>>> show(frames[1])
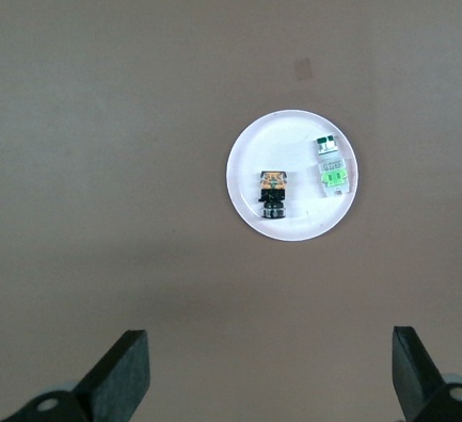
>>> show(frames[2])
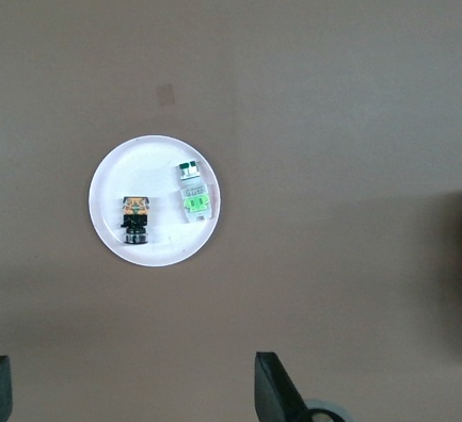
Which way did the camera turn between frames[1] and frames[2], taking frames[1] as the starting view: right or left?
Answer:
right
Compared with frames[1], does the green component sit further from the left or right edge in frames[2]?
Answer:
right
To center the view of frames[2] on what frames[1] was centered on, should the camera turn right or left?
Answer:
left
